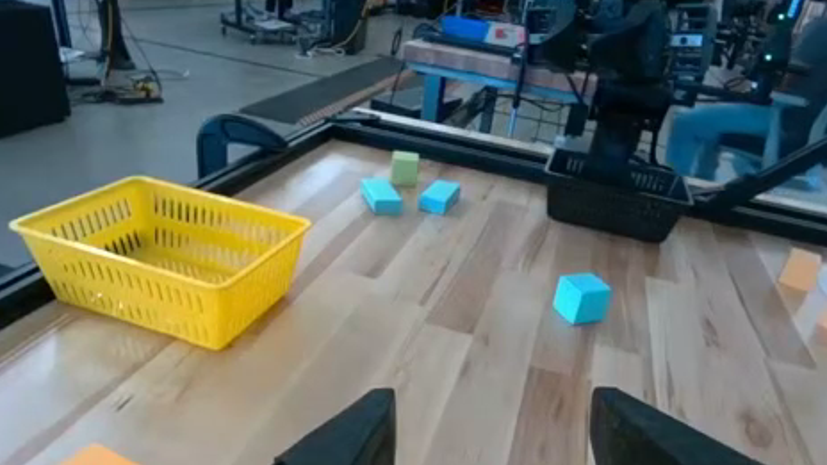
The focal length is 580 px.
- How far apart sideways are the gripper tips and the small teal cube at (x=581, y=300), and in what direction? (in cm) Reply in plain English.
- The lateral move that lines the hand up with the small teal cube at (x=581, y=300) is 9.2cm to the right.
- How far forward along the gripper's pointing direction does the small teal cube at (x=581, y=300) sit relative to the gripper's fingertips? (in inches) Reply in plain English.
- In the gripper's forward direction, the gap from the tips to the small teal cube at (x=581, y=300) measures 13.1in.
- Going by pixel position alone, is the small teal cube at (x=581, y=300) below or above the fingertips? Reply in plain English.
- The small teal cube at (x=581, y=300) appears above the fingertips in the image.
